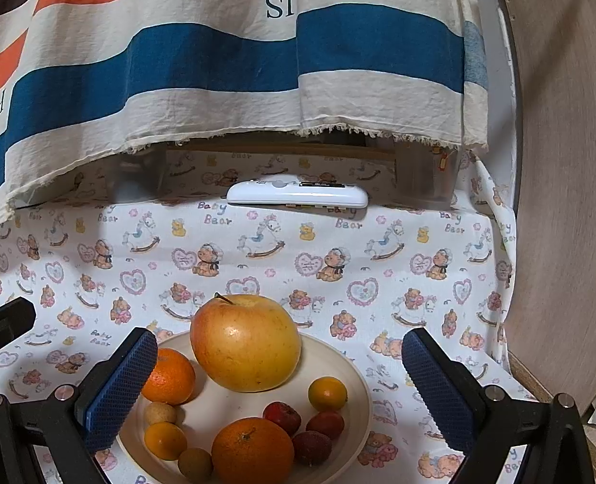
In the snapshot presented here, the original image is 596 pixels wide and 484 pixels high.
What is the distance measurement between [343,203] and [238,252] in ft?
0.386

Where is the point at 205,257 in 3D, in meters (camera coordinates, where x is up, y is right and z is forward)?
(-0.016, -0.097, 0.299)

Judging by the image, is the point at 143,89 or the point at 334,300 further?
the point at 334,300

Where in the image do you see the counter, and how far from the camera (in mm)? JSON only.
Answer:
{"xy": [233, 256], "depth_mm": 301}

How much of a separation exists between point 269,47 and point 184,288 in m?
0.295

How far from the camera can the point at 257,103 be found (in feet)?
0.993

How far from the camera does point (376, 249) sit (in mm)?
309

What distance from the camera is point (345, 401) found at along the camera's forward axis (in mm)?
204

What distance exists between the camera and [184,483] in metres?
0.124

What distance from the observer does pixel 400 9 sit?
0.182 metres

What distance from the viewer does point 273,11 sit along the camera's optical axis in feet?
0.887

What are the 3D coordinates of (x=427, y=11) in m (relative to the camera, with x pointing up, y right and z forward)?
(0.203, 0.119, 0.182)

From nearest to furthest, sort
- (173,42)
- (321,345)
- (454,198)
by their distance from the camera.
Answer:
(173,42), (321,345), (454,198)

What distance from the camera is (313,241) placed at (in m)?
0.301

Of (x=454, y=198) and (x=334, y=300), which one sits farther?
(x=454, y=198)

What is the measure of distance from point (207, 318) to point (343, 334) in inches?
6.66

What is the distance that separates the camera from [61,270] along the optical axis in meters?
0.295

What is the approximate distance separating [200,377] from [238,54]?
32.4 cm

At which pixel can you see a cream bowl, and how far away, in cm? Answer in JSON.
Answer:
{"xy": [358, 392], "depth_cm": 20.6}
